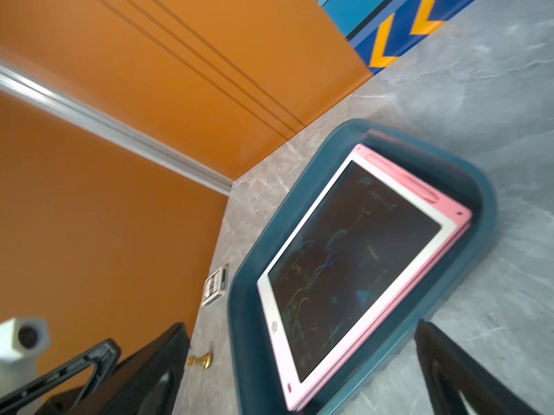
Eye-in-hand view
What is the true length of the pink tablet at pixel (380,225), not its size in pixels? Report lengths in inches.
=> 11.3 inches
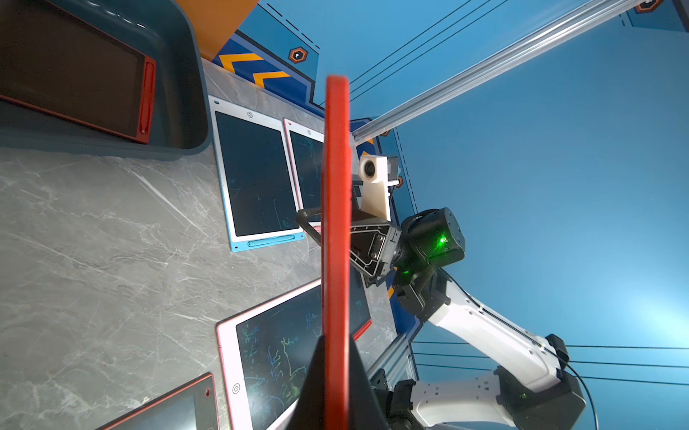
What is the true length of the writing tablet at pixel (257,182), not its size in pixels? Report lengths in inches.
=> 11.0 inches
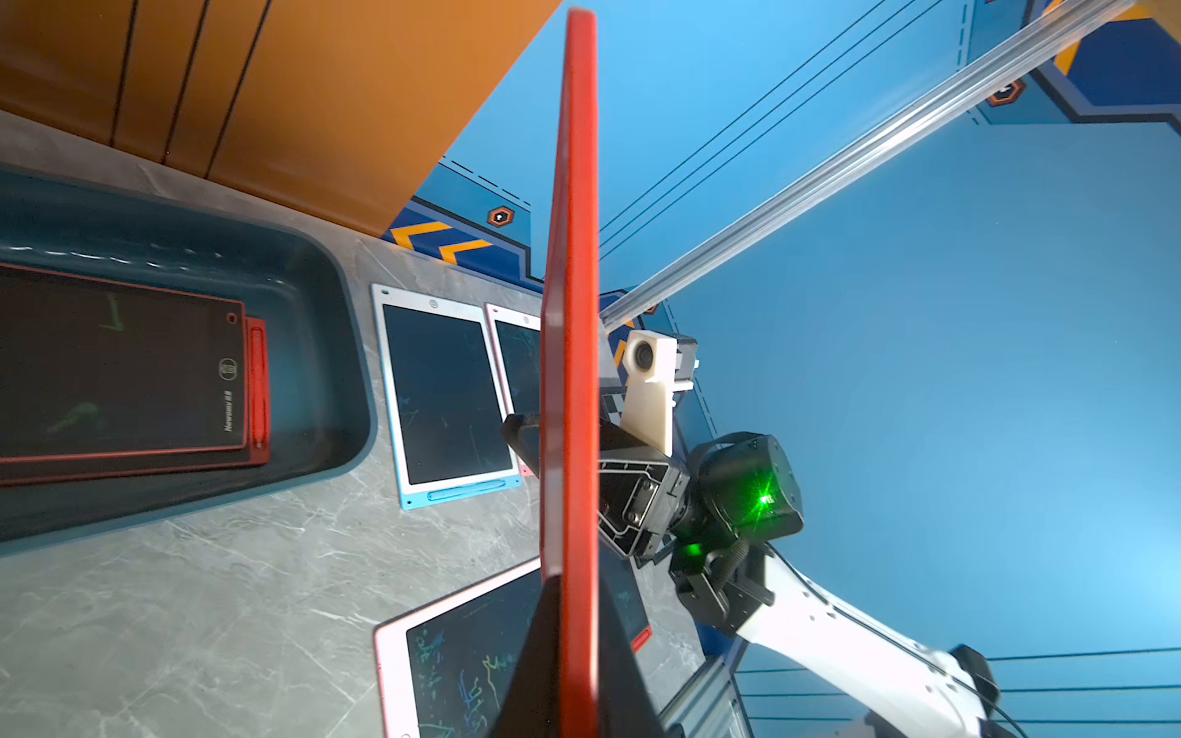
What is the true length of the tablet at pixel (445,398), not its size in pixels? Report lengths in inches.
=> 11.0 inches
